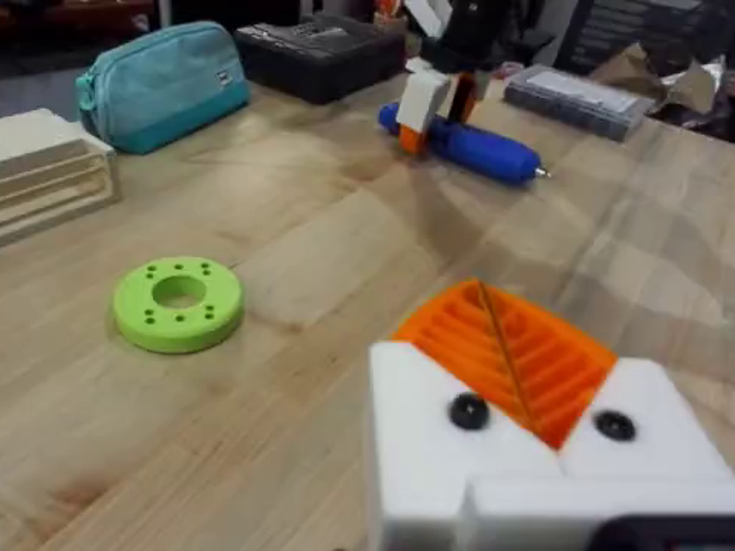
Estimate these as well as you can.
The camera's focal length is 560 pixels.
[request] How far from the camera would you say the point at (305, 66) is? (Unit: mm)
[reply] 727 millimetres.
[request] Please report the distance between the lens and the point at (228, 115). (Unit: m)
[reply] 0.689 metres.
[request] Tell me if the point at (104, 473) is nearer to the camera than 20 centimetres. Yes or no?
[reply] No.
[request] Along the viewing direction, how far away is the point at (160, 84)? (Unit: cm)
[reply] 58.6 centimetres.
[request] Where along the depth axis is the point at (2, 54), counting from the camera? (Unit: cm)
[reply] 128.3 centimetres.
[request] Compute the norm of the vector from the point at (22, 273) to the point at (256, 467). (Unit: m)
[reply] 0.248 metres.
